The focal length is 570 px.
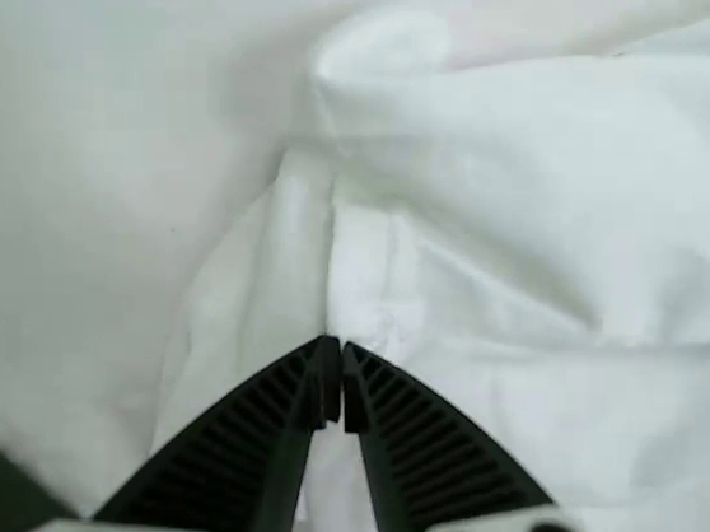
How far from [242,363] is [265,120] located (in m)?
0.07

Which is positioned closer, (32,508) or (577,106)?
(577,106)

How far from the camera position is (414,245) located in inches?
6.13

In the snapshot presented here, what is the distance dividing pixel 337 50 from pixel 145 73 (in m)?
0.05

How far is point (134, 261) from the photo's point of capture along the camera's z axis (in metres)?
0.17

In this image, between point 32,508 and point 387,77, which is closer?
point 387,77

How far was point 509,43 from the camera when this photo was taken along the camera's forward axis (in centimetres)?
14.9

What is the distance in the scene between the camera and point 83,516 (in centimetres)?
19.4

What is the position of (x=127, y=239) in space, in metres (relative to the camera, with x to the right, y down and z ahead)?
(-0.067, -0.008, 0.171)

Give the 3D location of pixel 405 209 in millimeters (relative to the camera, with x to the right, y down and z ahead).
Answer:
(14, -15, 155)

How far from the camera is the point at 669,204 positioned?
15.3cm

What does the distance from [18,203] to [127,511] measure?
0.12 m

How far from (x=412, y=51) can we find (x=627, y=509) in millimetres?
151

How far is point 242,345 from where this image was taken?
0.16 meters

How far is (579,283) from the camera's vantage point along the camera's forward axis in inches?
6.11

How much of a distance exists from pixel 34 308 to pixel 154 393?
44 mm

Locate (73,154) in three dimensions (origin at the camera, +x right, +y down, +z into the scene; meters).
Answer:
(-0.080, -0.032, 0.167)

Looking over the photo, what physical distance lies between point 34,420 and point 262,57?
13.5 centimetres

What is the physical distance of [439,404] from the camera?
4.16 inches

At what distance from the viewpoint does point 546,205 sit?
14.9 centimetres
